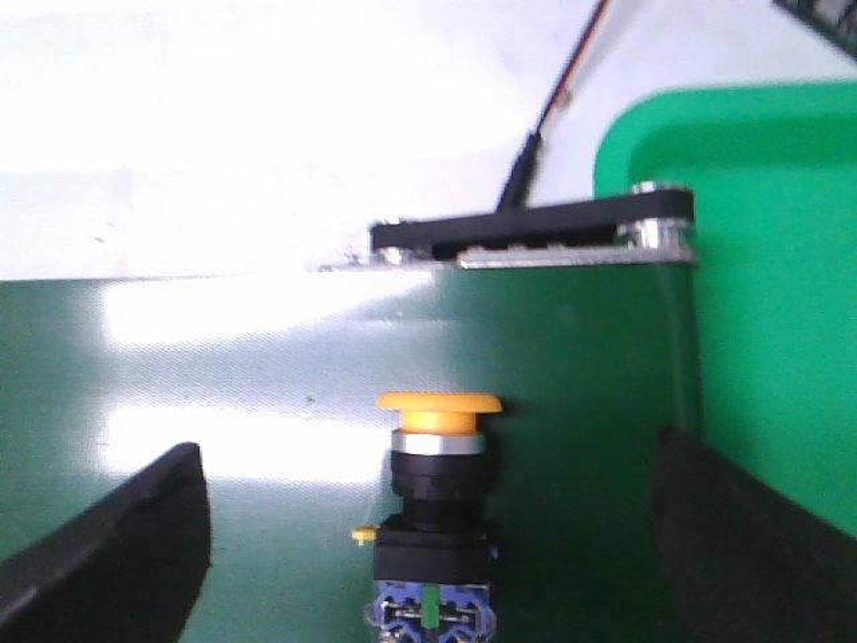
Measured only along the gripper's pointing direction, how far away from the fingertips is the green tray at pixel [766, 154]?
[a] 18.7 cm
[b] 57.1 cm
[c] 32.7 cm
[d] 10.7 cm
a
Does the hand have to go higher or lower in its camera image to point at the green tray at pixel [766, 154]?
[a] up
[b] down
a
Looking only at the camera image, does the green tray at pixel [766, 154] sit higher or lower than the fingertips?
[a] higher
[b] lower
a
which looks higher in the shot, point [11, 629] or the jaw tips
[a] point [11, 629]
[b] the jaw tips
b
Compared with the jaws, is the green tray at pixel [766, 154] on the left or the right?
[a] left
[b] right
b
